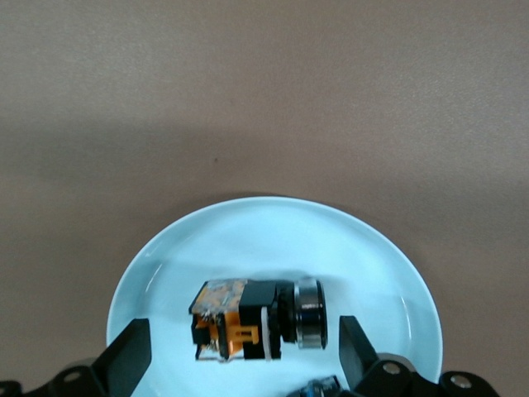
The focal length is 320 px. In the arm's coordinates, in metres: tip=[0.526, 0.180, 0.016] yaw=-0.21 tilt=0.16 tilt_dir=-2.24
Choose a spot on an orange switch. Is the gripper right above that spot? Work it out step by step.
Orange switch: pixel (257, 321)
Spot straight below the gripper: (247, 323)
Error right in the image ≈ 0.007 m
Error up in the image ≈ 0.009 m
Image right, in the arm's axes = (cos(yaw), sin(yaw)) = (cos(-0.21), sin(-0.21)) = (0.978, -0.208)
Image up, in the arm's axes = (-sin(yaw), cos(yaw)) = (0.208, 0.978)
Move = error right × image right + error up × image up = 0.007 × (0.978, -0.208) + 0.009 × (0.208, 0.978) = (0.009, 0.007) m
New position = tip + move = (0.526, 0.180) + (0.009, 0.007) = (0.535, 0.187) m
Distance to move = √(0.009² + 0.007²) = 0.011 m
Lined up (within 0.02 m)? 0.011 < 0.02, so yes
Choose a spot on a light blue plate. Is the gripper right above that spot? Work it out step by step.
Light blue plate: pixel (249, 240)
Spot straight below the gripper: (247, 323)
Error right in the image ≈ 0.000 m
Error up in the image ≈ 0.036 m
Image right, in the arm's axes = (cos(yaw), sin(yaw)) = (cos(-0.21), sin(-0.21)) = (0.978, -0.208)
Image up, in the arm's axes = (-sin(yaw), cos(yaw)) = (0.208, 0.978)
Move = error right × image right + error up × image up = 0.000 × (0.978, -0.208) + 0.036 × (0.208, 0.978) = (0.007, 0.035) m
New position = tip + move = (0.526, 0.180) + (0.007, 0.035) = (0.533, 0.215) m
Distance to move = √(0.007² + 0.035²) = 0.036 m
Lined up (within 0.02 m)? 0.036 ≥ 0.02, so no
